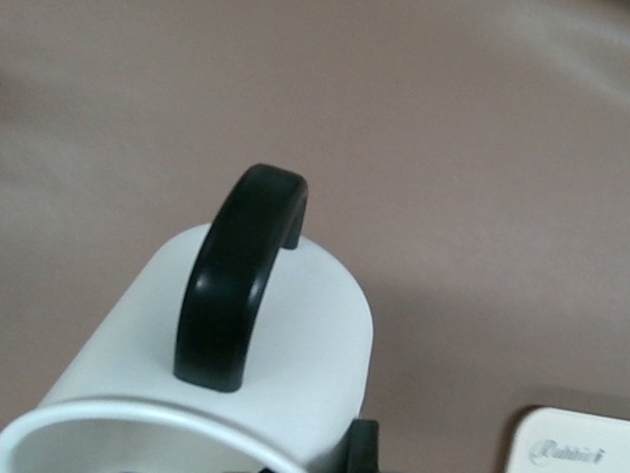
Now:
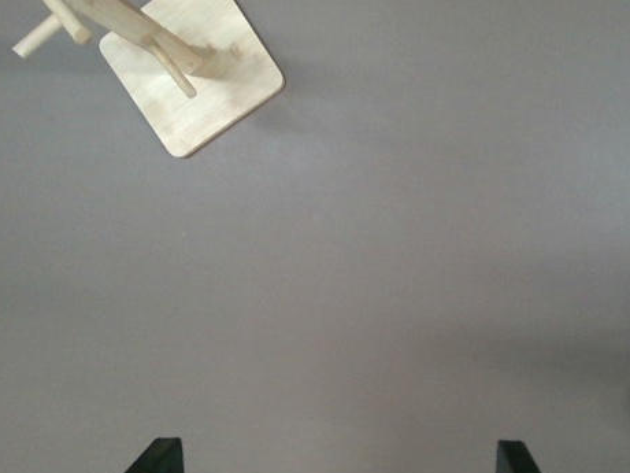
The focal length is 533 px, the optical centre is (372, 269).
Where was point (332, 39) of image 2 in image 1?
[77, 53]
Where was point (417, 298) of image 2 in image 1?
hidden
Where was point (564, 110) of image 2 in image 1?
[395, 196]
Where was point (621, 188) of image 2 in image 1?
[455, 298]
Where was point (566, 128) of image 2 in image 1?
[395, 218]
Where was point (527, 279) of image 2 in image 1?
hidden
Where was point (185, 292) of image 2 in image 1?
out of view
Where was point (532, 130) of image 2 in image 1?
[353, 217]
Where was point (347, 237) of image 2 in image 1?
[78, 346]
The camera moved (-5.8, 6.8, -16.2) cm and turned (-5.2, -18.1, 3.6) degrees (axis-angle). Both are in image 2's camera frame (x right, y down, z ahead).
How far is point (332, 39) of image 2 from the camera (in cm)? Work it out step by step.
In image 1: (77, 53)
Lens distortion: small
Without the rotation = (77, 53) rotated by (5.2, 18.1, -3.6) degrees = (250, 36)
Shift in x = 250 − 332 = -82 px
Pixels from centre = 250 − 372 = -122 px
Depth = (focal length × move right − pixels from centre × move ahead) ÷ shift = (533 × (-5.8) − (-122) × (-16.2)) ÷ (-82) = (-3091.4 − 1976.4) ÷ (-82) = -5067.8 ÷ (-82) = 61.8 cm
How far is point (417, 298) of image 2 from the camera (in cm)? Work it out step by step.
In image 1: hidden, so can't triangulate
Depth ≈ 64.4 cm
